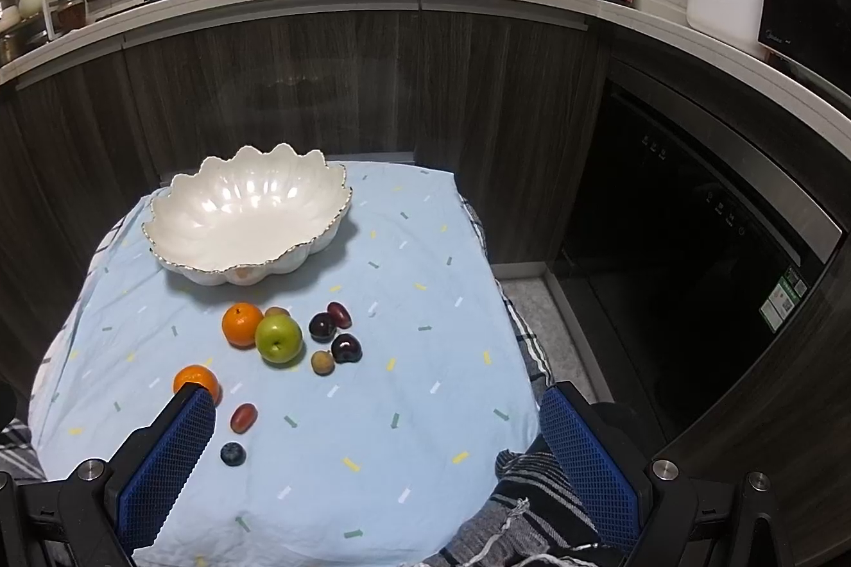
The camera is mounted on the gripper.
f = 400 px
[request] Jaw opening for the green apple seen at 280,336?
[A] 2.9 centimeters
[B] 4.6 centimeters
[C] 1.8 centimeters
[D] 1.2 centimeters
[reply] B
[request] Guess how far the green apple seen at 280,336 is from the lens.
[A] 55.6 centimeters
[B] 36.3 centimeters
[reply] B
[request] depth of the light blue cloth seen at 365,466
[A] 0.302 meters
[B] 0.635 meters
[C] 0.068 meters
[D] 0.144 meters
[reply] A
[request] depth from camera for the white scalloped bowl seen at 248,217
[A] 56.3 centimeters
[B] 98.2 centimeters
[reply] A
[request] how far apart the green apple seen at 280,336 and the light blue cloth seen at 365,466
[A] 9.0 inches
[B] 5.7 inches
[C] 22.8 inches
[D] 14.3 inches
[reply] B
